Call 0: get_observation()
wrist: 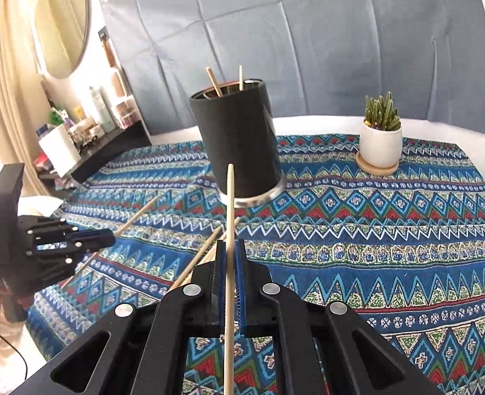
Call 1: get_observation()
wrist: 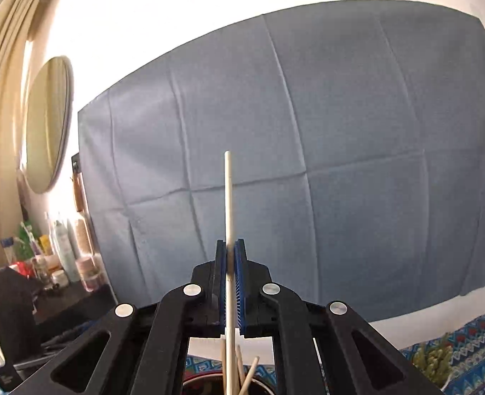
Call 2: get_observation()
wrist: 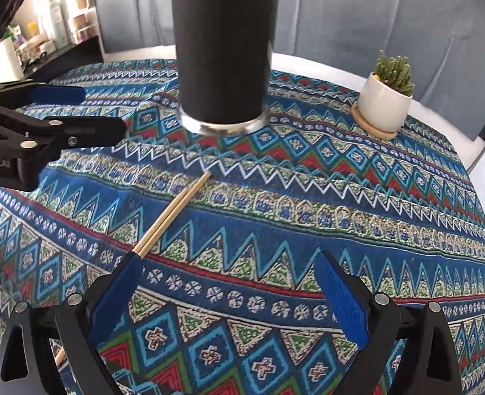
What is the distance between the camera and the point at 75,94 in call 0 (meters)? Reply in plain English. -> Depth: 0.74 metres.
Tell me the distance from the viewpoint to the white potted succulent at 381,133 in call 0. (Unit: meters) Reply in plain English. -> It's about 0.27 metres away.
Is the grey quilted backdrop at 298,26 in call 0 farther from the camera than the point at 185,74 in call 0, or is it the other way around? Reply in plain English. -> The more distant is the point at 185,74 in call 0.
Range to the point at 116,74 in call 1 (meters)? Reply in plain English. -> I'd say 0.42 metres.
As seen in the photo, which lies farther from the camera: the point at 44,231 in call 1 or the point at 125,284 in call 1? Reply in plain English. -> The point at 44,231 in call 1 is further.
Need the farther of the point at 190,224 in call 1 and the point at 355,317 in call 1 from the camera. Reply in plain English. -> The point at 190,224 in call 1 is farther.
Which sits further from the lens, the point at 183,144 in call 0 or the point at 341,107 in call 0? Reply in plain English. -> the point at 183,144 in call 0
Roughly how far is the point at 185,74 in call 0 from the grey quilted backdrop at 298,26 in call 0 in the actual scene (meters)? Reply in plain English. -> I get 0.35 metres.
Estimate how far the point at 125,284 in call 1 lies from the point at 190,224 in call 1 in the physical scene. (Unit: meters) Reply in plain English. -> Around 0.32 metres, point to point.
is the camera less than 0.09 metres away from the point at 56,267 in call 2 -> No.
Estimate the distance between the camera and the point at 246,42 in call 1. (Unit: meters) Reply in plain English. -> 0.32 metres, roughly.
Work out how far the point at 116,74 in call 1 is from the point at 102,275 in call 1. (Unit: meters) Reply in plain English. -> Straight line: 0.58 metres.
